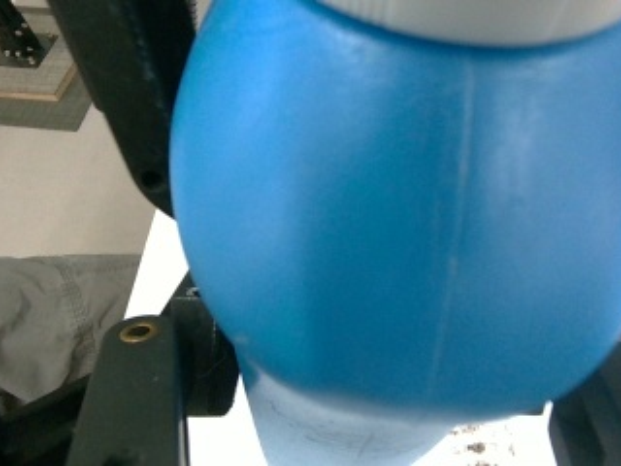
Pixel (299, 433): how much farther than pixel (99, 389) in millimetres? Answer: 22
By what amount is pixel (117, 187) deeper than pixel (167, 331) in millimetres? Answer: 1115
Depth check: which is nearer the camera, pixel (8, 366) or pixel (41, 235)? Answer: pixel (8, 366)
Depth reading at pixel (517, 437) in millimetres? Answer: 258
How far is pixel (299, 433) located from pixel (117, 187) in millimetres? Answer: 1245
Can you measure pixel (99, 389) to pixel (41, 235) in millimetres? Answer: 1255
